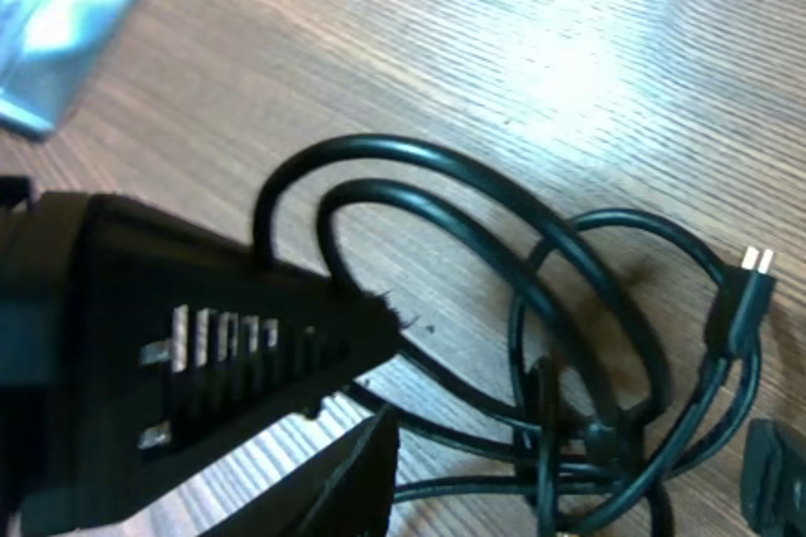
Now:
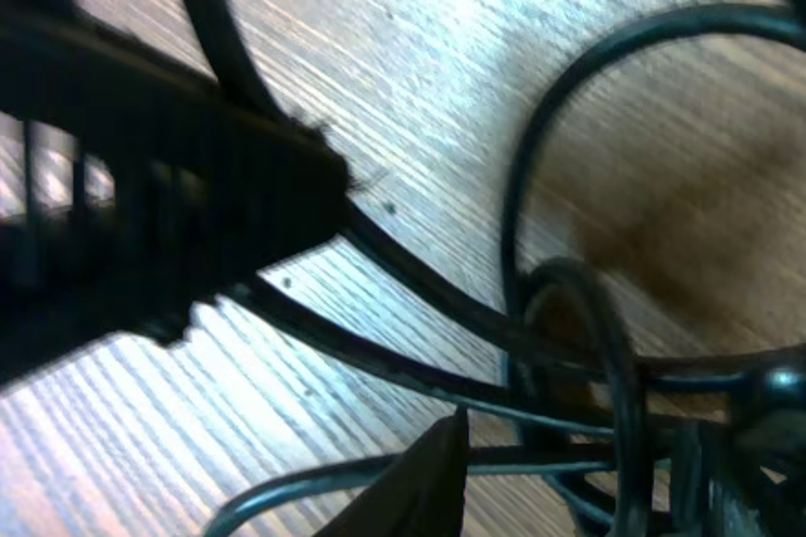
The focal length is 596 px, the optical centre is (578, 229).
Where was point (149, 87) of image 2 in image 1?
[308, 295]
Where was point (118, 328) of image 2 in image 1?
[291, 412]
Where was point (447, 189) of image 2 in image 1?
[465, 315]
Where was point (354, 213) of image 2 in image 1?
[404, 341]
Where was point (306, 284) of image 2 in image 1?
[379, 382]
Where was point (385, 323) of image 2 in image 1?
[431, 405]
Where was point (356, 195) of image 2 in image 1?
[405, 329]
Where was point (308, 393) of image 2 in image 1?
hidden
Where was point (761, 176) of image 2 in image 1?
[649, 296]
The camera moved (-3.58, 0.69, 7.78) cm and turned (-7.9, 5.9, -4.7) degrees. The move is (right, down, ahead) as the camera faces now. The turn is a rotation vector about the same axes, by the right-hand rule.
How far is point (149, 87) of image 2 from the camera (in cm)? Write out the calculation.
In image 1: (308, 295)
Lens distortion: small
With the camera's turn undone = (308, 295) rotated by (7.9, -5.9, 4.7) degrees = (230, 188)
Shift in y = 188 - 87 = 101 px
Pixels from centre = 188 - 229 = -41 px
Depth = (focal length × move down - pixels from centre × move ahead) / shift = (596 × 0.69 - (-41) × 7.78) / 101 = (411.24 - (-318.98)) / 101 = 730.22 / 101 = 7.2 cm
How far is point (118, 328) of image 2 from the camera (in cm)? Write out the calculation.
In image 1: (291, 412)
Lens distortion: small
With the camera's turn undone = (291, 412) rotated by (7.9, -5.9, 4.7) degrees = (210, 306)
Shift in x = 210 - 118 = 92 px
Pixels from centre = 210 - 578 = -368 px
Depth = (focal length × move right - pixels from centre × move ahead) / shift = (596 × (-3.58) - (-368) × 7.78) / 92 = (-2133.68 - (-2863.04)) / 92 = 729.36 / 92 = 7.9 cm
